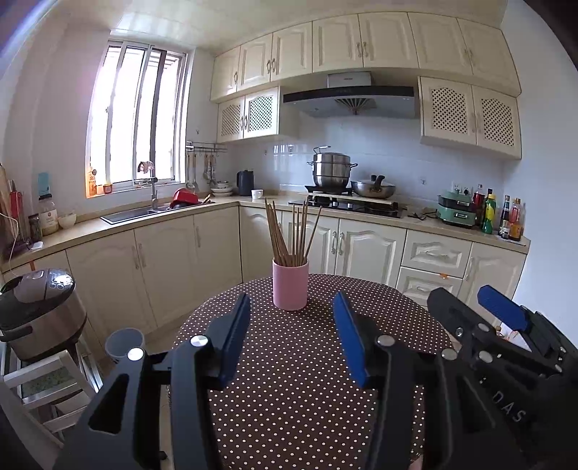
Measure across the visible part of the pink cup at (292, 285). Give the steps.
Physical size ≈ 7.7 cm
Edge pixels: (273, 285), (307, 285)
Apparent size = 307 − 273 = 34 px
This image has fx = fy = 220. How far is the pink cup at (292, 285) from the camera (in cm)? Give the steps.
Distance from the camera = focal length × physical size / apparent size = 220 × 7.7 / 34 = 49.8 cm
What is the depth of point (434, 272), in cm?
106.3
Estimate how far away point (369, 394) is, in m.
0.267
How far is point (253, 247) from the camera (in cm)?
171.8
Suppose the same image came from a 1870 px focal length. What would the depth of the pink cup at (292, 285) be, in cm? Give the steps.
Distance from the camera = focal length × physical size / apparent size = 1870 × 7.7 / 34 = 423.5 cm
